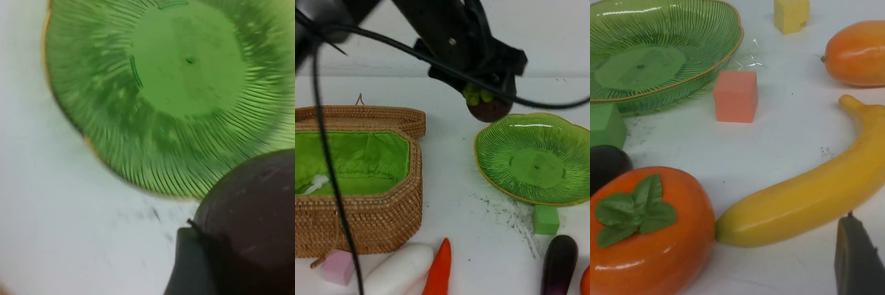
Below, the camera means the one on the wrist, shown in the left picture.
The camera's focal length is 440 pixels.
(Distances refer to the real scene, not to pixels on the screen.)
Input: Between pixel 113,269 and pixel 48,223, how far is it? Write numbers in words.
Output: six centimetres
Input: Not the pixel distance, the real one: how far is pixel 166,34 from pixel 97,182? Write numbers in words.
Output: fourteen centimetres
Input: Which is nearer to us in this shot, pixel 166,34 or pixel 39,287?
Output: pixel 39,287
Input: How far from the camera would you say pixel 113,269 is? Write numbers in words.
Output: thirty-three centimetres
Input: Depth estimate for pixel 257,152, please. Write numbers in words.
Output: thirty-six centimetres
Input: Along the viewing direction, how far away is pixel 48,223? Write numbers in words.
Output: thirty-three centimetres
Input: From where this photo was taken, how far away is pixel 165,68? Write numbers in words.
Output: thirty-eight centimetres
